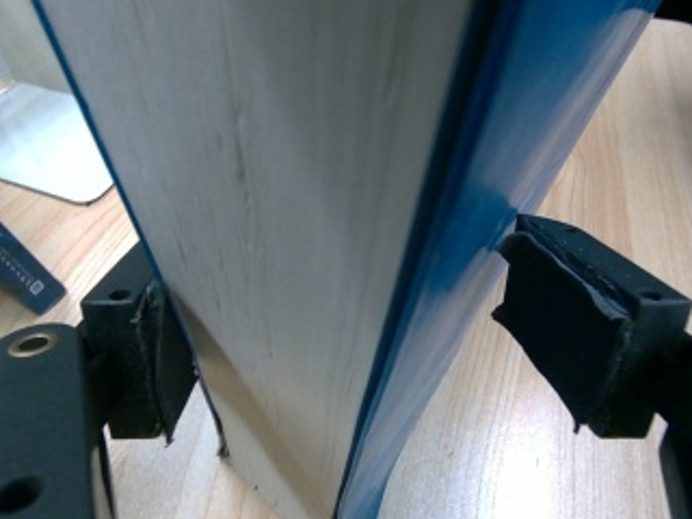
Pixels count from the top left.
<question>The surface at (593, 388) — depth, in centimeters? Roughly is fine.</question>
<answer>7 centimeters</answer>
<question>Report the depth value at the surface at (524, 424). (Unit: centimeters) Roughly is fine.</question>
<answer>17 centimeters</answer>
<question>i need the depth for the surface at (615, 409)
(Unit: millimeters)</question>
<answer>73 millimeters</answer>
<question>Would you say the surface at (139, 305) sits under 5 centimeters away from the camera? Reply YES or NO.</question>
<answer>NO</answer>
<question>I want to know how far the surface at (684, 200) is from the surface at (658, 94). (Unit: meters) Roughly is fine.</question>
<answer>0.12 meters</answer>
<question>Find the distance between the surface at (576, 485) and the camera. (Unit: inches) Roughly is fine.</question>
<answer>6 inches</answer>
